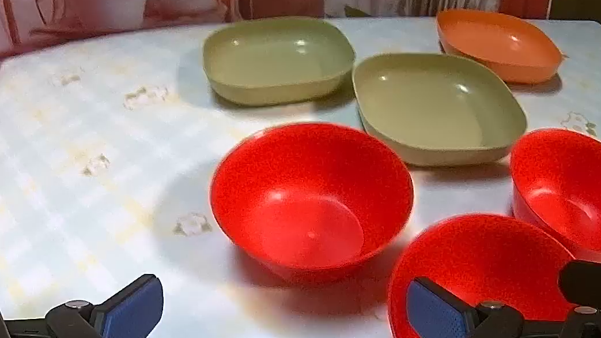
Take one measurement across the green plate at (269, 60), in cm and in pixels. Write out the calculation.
Real size ≈ 14.6 cm
Edges: (204, 69), (354, 51)
Size in the image = √((354 - 204)² + (69 - 51)²) = 151 px
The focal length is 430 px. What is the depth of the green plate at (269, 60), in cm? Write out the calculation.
Distance from the camera = focal length · real size / size in the image = 430 · 14.6 / 151 = 41.6 cm
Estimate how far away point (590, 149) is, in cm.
26.8
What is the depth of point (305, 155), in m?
0.280
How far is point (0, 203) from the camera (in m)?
0.310
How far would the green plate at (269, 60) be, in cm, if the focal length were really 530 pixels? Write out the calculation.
Distance from the camera = focal length · real size / size in the image = 530 · 14.6 / 151 = 51.2 cm
